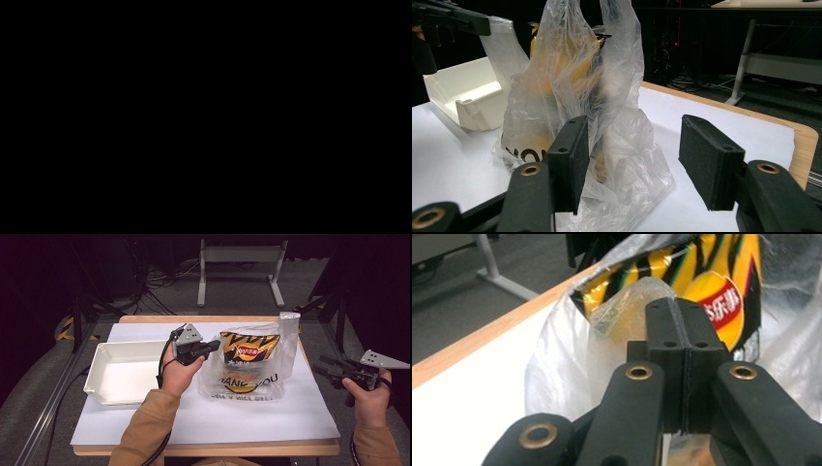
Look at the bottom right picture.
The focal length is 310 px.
pixel (504, 326) vs pixel (618, 400), which is further away
Reply in plain English. In this photo, of pixel (504, 326) and pixel (618, 400), the more distant one is pixel (504, 326).
How much further from the lens than the packet @ (720, 283) is pixel (433, 318)? In meters, please. Reply in plain English. From the camera, pixel (433, 318) is more distant than the packet @ (720, 283) by 1.432 metres.
Please report the distance between the lens and pixel (626, 278). In meters, please. Reply in plain English. The estimated depth of pixel (626, 278) from the camera is 0.170 metres.
Can you tell how far pixel (587, 292) is from the camera? In meters, please. Reply in plain English. The distance from the camera to pixel (587, 292) comes out to 0.167 metres.
